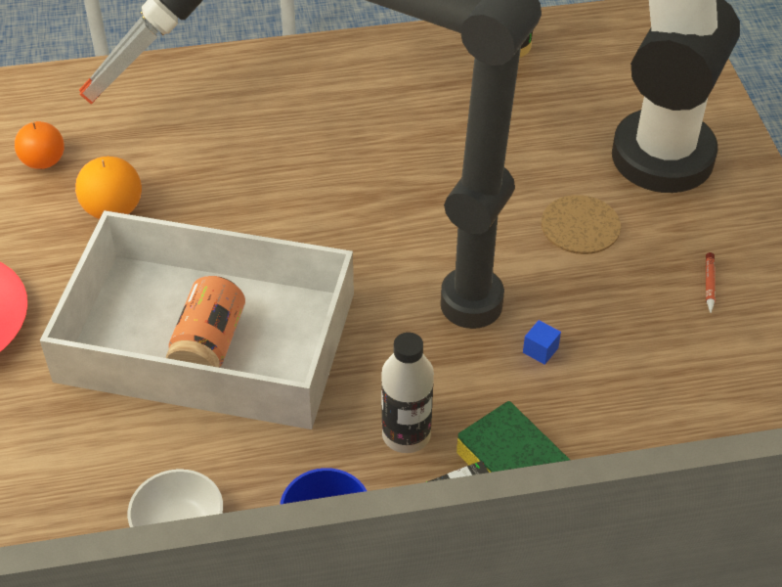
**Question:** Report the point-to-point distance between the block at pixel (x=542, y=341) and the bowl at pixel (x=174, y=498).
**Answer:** About 0.44 meters.

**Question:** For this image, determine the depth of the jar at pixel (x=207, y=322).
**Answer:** About 1.48 meters.

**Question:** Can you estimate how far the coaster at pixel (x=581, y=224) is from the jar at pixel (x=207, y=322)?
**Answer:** About 0.49 meters.

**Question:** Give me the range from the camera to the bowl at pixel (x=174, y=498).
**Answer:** About 1.40 meters.

